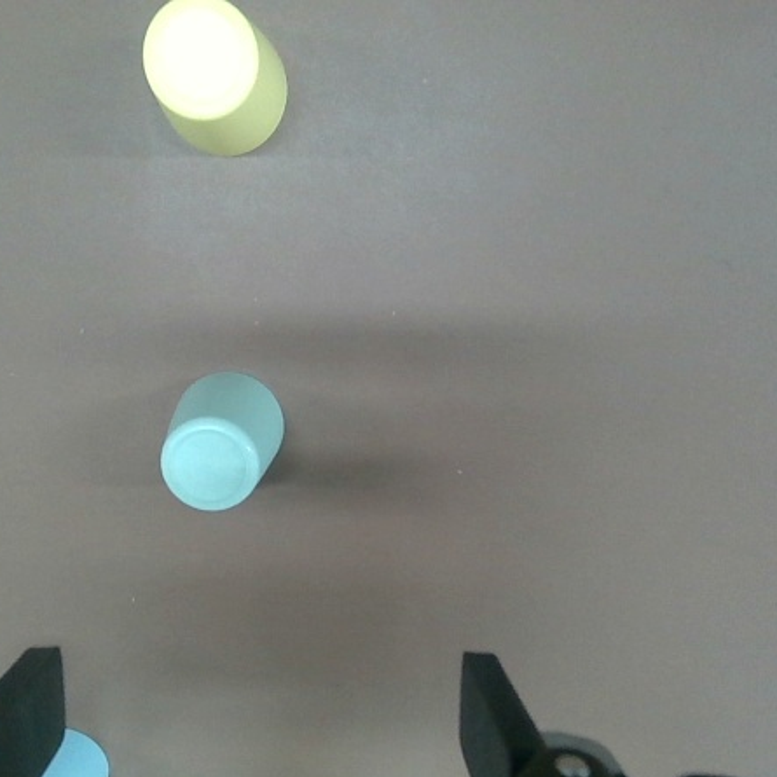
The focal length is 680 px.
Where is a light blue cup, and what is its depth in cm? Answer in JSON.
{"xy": [222, 446], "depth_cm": 38.0}
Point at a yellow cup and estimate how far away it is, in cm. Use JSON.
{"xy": [213, 68], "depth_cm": 32.5}
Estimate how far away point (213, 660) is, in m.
0.514
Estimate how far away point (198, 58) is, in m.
0.324
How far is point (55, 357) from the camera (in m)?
0.451
